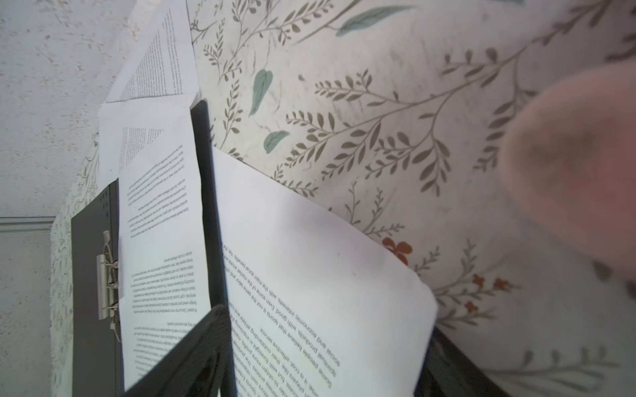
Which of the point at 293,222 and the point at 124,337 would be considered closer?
the point at 293,222

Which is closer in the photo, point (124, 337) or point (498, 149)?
point (498, 149)

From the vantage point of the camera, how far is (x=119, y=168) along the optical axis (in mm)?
317

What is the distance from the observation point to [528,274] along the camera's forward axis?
77 mm

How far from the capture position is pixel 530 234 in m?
0.077

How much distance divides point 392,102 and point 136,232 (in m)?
0.315

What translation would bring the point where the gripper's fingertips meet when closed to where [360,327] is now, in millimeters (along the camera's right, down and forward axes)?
(22, 11, 14)

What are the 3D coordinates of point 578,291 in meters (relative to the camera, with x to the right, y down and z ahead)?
(0.083, 0.029, 0.070)

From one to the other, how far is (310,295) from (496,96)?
0.121m

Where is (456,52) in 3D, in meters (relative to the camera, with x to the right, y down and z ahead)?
(0.059, -0.055, 0.093)

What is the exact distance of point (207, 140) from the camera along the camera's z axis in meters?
0.190

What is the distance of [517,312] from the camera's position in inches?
3.07

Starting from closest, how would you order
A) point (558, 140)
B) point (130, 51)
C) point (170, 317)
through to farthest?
point (558, 140)
point (170, 317)
point (130, 51)

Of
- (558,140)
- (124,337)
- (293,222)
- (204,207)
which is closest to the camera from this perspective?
(558,140)

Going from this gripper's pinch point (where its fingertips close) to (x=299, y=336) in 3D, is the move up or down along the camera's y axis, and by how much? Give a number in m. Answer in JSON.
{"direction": "down", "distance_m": 0.027}

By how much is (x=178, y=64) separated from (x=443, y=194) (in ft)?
0.890

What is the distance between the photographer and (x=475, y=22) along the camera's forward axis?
0.295ft

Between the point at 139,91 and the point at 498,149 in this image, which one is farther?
the point at 139,91

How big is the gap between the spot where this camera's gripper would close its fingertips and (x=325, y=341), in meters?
0.035

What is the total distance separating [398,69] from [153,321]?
304mm

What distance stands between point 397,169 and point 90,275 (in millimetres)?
510

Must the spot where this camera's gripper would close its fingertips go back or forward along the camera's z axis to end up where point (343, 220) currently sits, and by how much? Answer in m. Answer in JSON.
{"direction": "forward", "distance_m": 0.023}

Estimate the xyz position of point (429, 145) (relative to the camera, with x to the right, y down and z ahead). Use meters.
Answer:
(0.049, -0.019, 0.096)

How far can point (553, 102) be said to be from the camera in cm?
7.5

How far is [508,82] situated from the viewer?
0.083 metres

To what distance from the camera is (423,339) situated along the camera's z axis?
7.6 centimetres
